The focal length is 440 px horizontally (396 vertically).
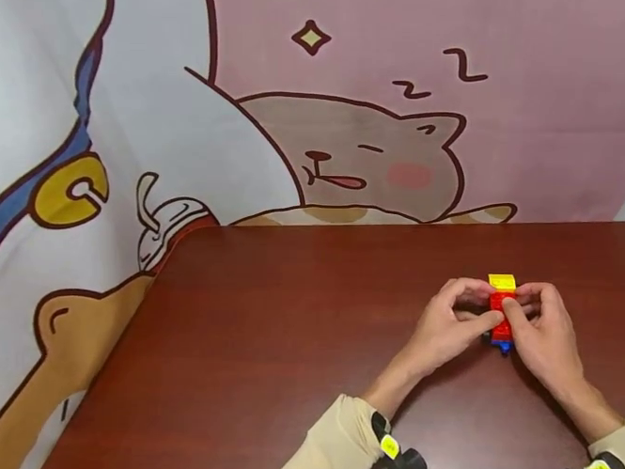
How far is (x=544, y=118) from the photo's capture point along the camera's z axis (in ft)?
1.583

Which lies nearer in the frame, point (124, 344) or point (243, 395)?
point (243, 395)

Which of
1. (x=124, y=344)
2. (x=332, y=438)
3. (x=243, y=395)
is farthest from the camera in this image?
(x=124, y=344)

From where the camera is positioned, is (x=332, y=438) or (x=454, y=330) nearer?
(x=332, y=438)

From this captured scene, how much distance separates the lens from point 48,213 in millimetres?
509

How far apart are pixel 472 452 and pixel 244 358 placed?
11.32 inches

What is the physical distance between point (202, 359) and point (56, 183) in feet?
0.898

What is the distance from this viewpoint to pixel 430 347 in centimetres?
46.7

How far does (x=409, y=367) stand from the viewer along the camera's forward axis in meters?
0.460

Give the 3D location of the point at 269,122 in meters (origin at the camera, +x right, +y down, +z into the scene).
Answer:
(-0.053, -0.158, 0.572)

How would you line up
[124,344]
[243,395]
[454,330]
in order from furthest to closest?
[124,344]
[243,395]
[454,330]

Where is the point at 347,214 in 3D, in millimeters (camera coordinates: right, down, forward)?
(57, -36, 705)

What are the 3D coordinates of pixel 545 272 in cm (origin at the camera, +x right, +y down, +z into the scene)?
(34.2, 6.3, 61.0)

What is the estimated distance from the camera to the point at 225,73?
1.720ft

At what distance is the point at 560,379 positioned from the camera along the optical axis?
41.8 cm

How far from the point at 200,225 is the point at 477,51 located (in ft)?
1.752

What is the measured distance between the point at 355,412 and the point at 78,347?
13.06 inches

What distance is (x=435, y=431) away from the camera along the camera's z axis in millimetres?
455

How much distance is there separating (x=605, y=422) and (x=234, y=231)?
0.588 m

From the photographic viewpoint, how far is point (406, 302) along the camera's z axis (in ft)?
1.974

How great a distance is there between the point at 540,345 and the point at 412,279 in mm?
221

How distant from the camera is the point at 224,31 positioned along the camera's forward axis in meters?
0.482
